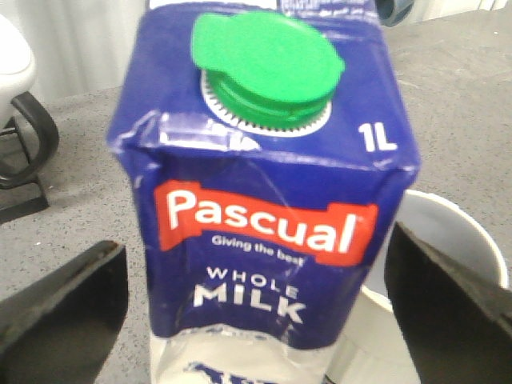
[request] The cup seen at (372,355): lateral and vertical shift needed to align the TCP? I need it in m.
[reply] Translate 0.058 metres to the right and 0.079 metres down.
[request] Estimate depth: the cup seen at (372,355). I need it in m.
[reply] Maybe 0.195 metres.
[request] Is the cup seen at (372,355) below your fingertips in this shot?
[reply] Yes.
